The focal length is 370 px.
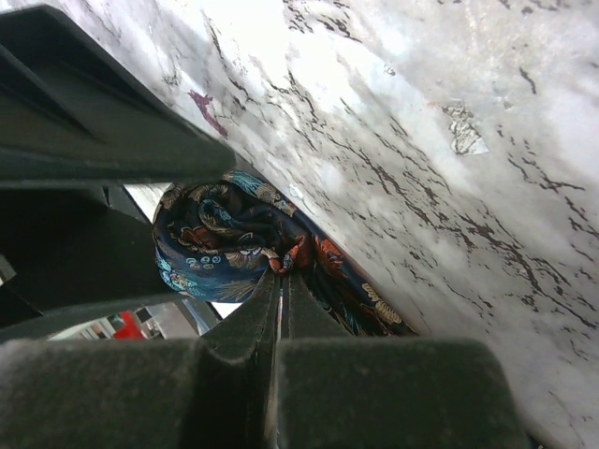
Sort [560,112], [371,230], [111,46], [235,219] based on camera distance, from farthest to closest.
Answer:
[111,46]
[235,219]
[371,230]
[560,112]

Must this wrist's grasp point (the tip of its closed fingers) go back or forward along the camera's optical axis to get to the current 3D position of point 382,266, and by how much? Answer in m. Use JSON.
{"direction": "back", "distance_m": 0.033}

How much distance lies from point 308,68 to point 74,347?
87mm

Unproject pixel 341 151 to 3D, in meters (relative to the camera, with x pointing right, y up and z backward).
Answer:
(0.011, 0.021, -0.105)

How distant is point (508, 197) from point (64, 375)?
0.078 metres

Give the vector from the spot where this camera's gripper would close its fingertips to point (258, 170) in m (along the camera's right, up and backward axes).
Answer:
(-0.011, 0.042, 0.003)

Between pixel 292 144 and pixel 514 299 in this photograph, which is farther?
pixel 292 144

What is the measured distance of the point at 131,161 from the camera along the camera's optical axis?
0.102 meters

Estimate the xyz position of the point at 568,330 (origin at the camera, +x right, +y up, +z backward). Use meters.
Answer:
(0.057, -0.022, -0.078)

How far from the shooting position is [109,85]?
0.122m

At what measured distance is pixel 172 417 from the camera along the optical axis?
31mm

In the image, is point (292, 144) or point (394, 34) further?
point (292, 144)

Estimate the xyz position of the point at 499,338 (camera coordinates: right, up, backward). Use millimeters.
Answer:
(51, -29, -94)

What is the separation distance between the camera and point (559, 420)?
9.2 centimetres

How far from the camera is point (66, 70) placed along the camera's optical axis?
122 mm

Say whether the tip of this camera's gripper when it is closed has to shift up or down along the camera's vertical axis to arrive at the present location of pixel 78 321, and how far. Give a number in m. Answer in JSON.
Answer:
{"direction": "down", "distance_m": 0.020}

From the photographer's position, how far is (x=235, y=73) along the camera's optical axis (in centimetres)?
12.5

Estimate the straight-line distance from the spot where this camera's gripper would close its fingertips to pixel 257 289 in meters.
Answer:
0.034

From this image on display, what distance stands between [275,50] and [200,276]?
8.1cm

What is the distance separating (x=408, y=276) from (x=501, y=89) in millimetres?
59

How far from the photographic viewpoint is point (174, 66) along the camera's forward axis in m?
0.156

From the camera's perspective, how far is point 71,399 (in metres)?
0.031

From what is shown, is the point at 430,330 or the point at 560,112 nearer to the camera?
the point at 560,112

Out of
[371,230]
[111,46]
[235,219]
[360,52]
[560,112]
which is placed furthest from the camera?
[111,46]

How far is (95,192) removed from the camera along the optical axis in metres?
0.177

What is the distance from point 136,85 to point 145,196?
0.693 ft
